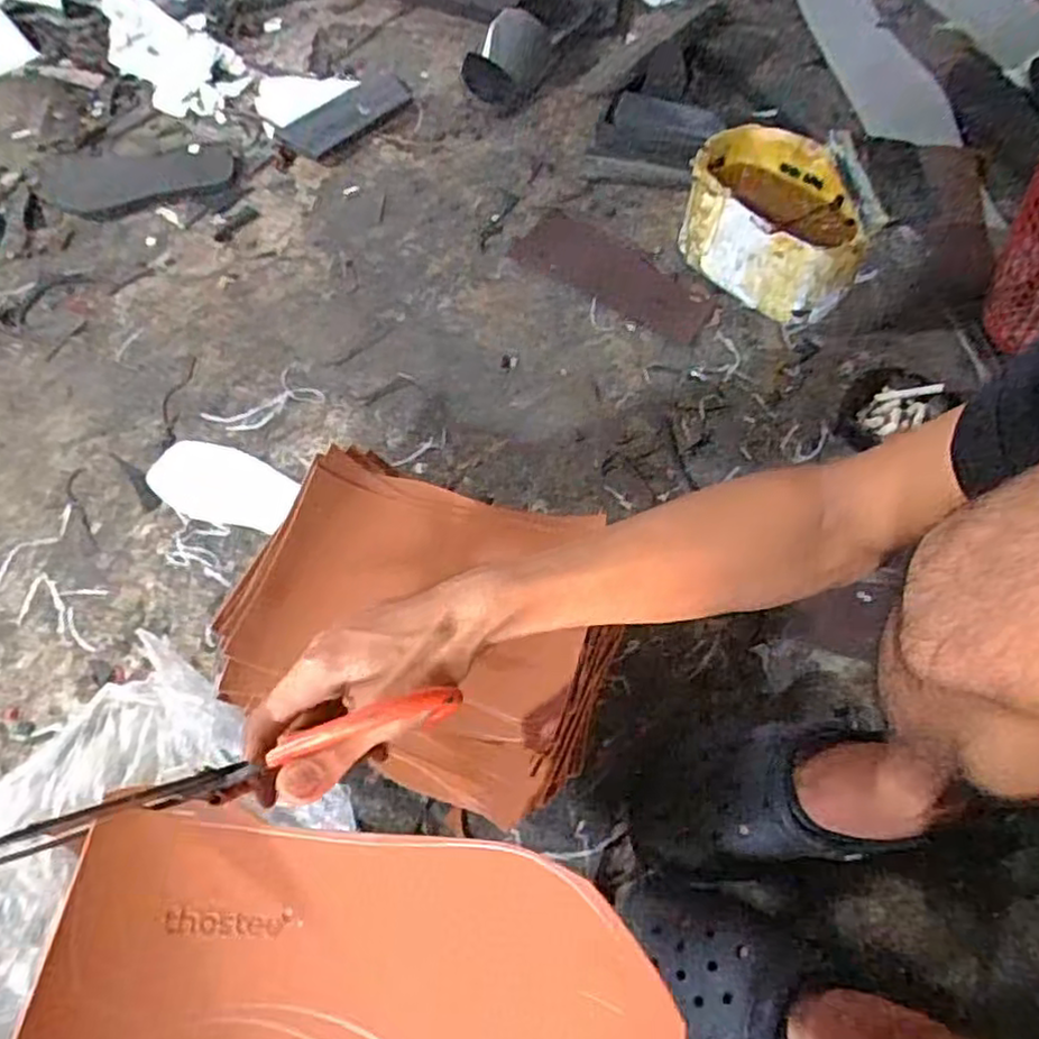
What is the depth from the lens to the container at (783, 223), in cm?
83.1
